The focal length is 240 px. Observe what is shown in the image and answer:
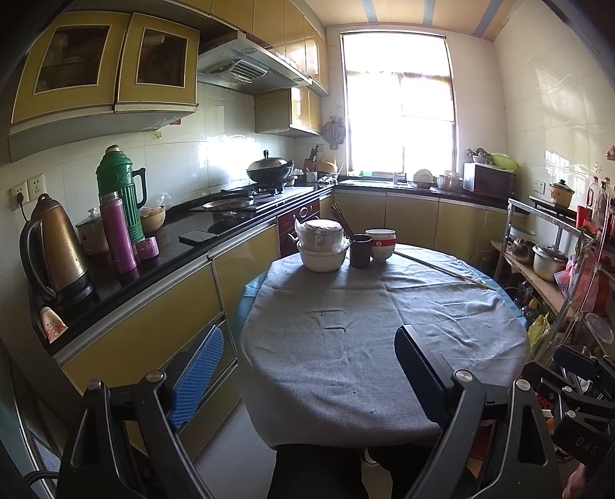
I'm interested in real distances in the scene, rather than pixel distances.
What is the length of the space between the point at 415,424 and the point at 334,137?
2421 millimetres

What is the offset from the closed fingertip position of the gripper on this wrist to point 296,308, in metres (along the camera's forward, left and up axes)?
(0.497, 0.026, -0.085)

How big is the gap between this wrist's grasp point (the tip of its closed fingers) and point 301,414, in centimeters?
30.4

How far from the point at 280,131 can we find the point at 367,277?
1498 mm

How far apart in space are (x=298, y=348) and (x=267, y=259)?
0.582 metres

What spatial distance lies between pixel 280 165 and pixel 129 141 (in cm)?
90.0

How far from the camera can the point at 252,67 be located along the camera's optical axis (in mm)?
1000

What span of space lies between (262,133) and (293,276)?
1.540m

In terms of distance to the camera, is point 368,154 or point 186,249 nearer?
point 186,249

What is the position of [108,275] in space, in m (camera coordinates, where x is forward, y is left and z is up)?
(0.457, 0.520, -0.031)

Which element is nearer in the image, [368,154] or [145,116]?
[145,116]

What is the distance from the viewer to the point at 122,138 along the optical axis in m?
0.701

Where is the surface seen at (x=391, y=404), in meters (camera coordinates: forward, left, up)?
(0.342, -0.147, -0.247)

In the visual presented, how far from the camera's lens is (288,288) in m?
0.717

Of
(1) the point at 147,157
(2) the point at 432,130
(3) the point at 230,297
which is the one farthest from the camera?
(2) the point at 432,130

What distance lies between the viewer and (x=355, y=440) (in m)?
0.294

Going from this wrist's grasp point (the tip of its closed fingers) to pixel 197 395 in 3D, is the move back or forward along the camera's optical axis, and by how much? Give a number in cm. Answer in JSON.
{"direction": "back", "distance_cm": 5.1}

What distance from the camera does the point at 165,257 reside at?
1.809ft

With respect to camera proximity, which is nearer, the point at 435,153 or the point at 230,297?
the point at 230,297

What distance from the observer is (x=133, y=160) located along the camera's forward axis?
31.48 inches

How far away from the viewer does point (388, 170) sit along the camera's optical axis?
2.188m

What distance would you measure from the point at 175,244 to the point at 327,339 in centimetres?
51.8

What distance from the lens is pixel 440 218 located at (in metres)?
1.616

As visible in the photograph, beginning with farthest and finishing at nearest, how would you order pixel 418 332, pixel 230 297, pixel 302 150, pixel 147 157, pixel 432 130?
pixel 302 150 > pixel 432 130 > pixel 147 157 > pixel 230 297 > pixel 418 332

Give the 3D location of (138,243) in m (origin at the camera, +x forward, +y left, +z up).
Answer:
(0.511, 0.448, 0.052)

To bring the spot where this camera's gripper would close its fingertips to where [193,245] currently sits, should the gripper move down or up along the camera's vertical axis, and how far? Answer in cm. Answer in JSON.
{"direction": "up", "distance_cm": 8.5}

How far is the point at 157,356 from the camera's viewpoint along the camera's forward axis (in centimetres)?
50.6
